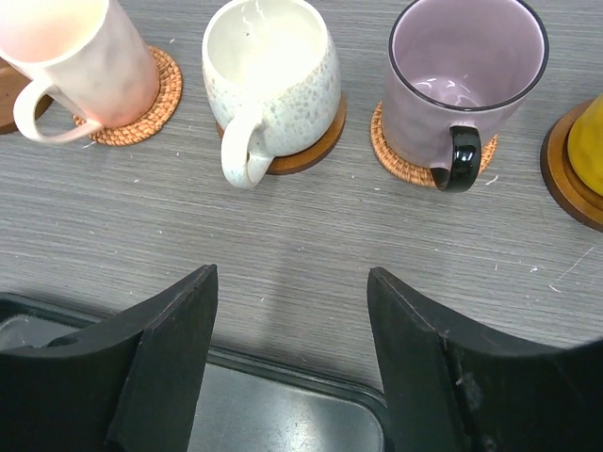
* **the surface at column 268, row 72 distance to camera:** 27.0 centimeters
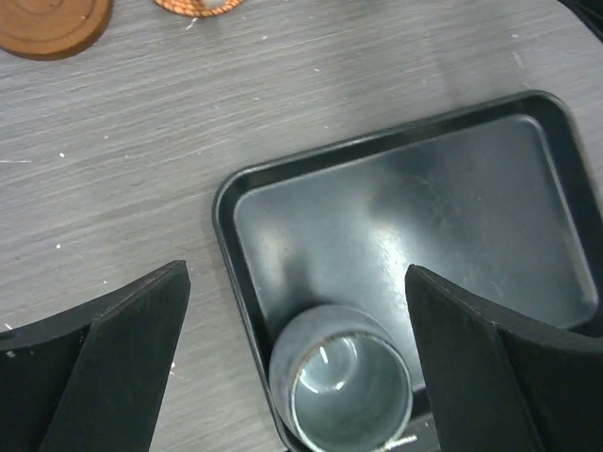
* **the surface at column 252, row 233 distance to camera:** 31.0 centimeters
